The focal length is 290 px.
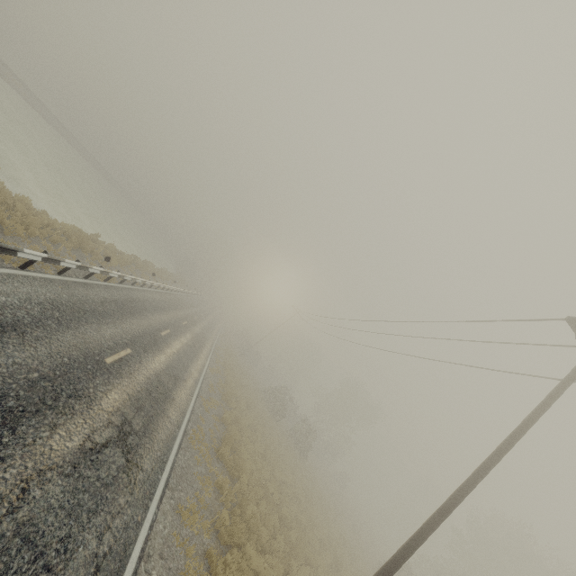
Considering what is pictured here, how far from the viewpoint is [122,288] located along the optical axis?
53.9 ft

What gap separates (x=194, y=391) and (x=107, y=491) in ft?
31.2

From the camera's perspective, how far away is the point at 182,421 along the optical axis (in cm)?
1140

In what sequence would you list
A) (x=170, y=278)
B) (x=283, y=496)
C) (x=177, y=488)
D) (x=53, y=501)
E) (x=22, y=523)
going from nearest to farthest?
(x=22, y=523) < (x=53, y=501) < (x=177, y=488) < (x=283, y=496) < (x=170, y=278)

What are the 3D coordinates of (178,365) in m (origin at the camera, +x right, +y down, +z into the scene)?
(-5.87, 4.18, 15.46)

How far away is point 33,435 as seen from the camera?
5.27 metres

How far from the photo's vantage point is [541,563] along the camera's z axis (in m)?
28.7

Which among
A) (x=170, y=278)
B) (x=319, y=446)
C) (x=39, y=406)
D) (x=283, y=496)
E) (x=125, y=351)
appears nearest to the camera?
(x=39, y=406)

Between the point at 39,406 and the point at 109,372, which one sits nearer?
the point at 39,406

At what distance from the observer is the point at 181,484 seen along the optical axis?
28.8 feet

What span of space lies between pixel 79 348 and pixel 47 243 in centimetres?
662

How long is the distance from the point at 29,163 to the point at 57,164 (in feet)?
33.6

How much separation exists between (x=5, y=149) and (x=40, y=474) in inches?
838

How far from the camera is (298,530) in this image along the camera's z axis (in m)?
13.7

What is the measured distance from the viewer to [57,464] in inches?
208

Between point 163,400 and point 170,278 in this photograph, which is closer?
point 163,400

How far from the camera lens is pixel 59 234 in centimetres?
1373

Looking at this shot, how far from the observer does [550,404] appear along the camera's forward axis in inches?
320

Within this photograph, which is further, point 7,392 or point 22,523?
point 7,392

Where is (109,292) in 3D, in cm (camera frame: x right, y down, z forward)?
(-865, 24, 1394)

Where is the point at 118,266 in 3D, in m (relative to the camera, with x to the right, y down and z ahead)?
(-11.48, -1.43, 19.48)

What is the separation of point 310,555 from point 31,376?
14.1 metres
